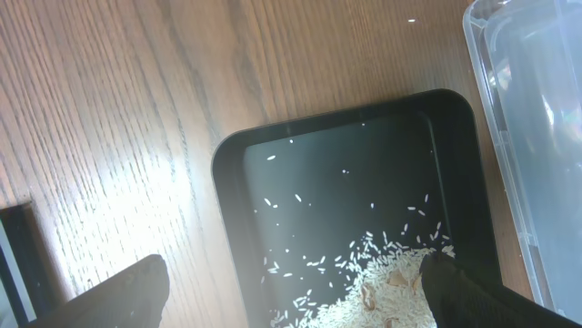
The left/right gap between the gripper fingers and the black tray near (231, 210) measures 4.6 centimeters to the left.
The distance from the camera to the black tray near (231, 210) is 21.9 centimeters.
